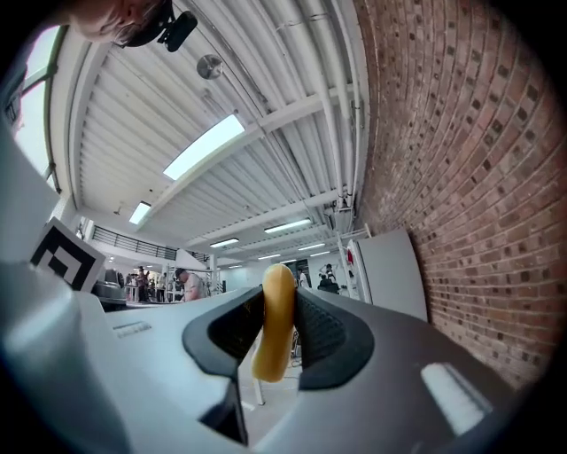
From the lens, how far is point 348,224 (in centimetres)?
351.4

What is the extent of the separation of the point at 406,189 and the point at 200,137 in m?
1.788

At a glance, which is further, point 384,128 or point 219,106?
point 219,106

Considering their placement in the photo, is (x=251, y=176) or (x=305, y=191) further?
(x=305, y=191)

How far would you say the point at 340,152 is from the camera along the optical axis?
1646mm

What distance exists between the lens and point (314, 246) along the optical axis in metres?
4.600

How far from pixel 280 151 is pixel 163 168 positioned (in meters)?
1.656

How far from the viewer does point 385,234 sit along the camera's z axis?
979 millimetres

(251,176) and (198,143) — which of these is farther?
(251,176)

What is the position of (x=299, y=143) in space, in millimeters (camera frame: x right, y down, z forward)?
(199, -998, 1510)

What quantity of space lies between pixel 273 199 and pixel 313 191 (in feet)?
2.591

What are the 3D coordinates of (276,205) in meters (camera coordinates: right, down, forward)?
(-0.130, -0.390, 2.819)

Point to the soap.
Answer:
(275,310)

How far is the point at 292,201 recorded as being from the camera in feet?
9.114

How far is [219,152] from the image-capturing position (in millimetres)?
1272

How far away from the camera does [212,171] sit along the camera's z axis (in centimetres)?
171.9

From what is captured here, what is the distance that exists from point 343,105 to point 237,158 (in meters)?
1.332

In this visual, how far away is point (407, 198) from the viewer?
0.869 meters
